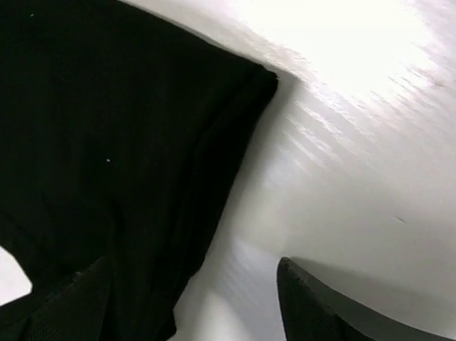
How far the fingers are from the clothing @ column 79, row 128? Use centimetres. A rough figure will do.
10 cm
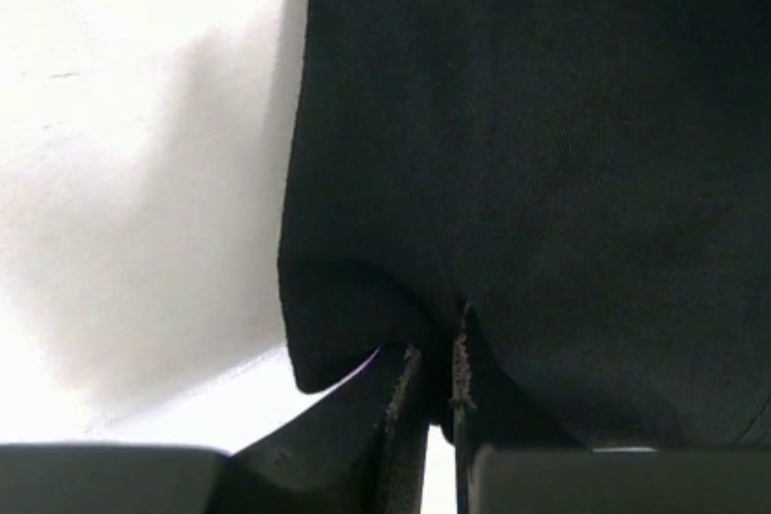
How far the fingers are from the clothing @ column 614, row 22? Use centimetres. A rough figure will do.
7 cm
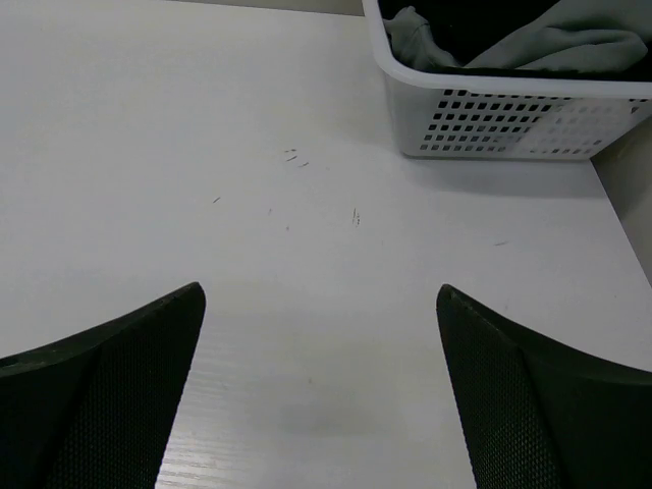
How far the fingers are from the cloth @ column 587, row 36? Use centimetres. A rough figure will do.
29 cm
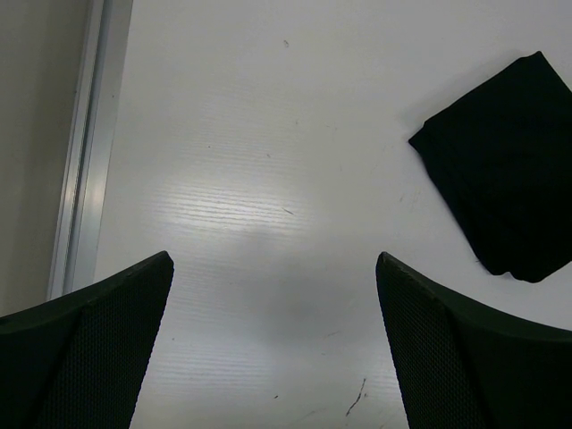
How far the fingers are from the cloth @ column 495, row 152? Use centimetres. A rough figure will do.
31 cm
